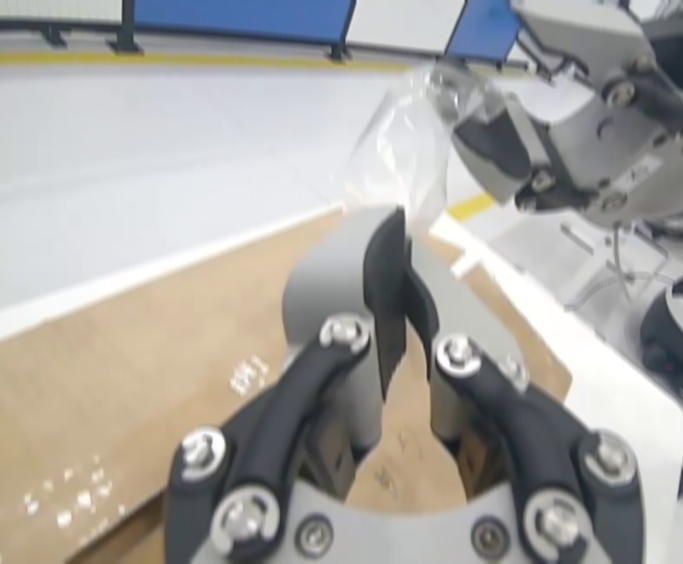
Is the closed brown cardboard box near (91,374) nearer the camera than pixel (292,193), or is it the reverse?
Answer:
closed brown cardboard box near (91,374)
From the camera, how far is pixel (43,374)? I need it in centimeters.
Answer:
20.8
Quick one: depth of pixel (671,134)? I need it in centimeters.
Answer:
13.6
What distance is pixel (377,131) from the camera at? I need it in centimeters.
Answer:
13.4
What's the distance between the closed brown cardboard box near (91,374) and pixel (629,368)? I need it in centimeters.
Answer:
68.0
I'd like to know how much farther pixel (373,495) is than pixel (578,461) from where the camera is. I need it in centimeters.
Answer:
14.6
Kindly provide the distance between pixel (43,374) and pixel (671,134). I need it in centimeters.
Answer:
28.6
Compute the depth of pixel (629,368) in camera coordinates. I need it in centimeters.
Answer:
59.5
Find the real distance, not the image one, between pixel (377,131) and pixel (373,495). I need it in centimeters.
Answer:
17.3
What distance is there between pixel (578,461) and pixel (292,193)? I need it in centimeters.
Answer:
173.3
